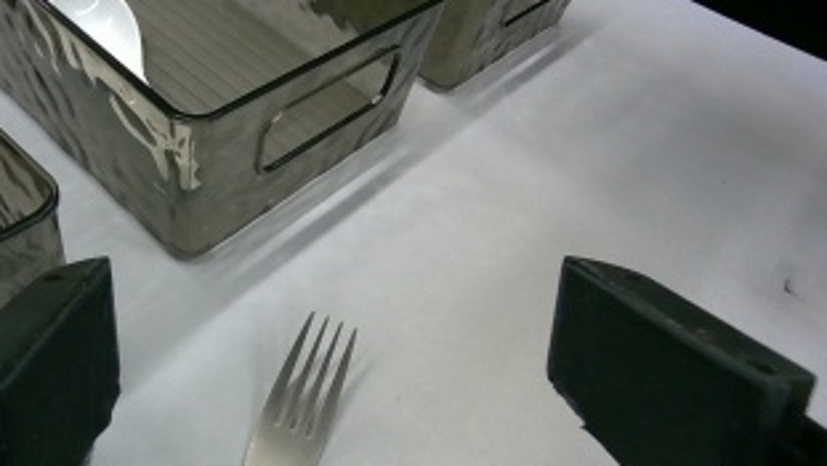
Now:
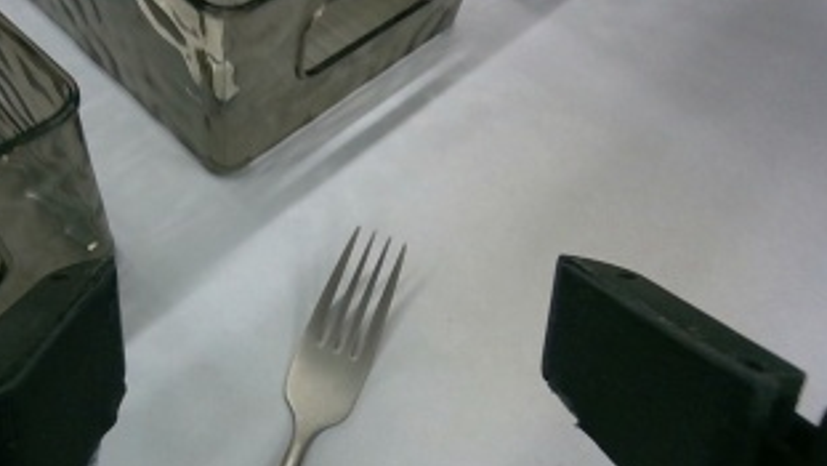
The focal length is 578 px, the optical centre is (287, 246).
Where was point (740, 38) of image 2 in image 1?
[645, 141]
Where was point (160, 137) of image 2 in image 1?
[126, 223]
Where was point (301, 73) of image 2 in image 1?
[260, 169]
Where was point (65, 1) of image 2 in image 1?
[39, 96]
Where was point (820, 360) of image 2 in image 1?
hidden
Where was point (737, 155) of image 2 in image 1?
[648, 244]
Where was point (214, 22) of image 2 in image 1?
[183, 128]
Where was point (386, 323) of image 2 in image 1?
[339, 403]
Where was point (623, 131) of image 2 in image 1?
[550, 222]
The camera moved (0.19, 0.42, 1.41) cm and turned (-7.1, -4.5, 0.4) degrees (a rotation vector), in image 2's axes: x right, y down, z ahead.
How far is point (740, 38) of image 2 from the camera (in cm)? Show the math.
Same point in image 1: (645, 141)
Lens distortion: small
Without the rotation = (645, 141) rotated by (7.1, 4.5, -0.4) degrees = (723, 54)
Parallax in x = 723 - 740 = -17 px
Pixels from centre = 723 - 287 = 436 px
Depth = (focal length · move right - pixels from centre · move ahead) / parallax = (578 · 0.19 - 436 · 1.41) / (-17) = (109.82 - 614.76) / (-17) = -504.94 / (-17) = 29.7 cm
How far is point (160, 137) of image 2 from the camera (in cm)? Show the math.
Same point in image 1: (126, 223)
Lens distortion: small
Without the rotation = (126, 223) rotated by (7.1, 4.5, -0.4) degrees = (172, 153)
Parallax in y = 153 - 137 = 16 px
Pixels from centre = 153 - 246 = -93 px
Depth = (focal length · move down - pixels from centre · move ahead) / parallax = (578 · 0.42 - (-93) · 1.41) / 16 = (242.76 - (-131.13)) / 16 = 373.89 / 16 = 23.4 cm
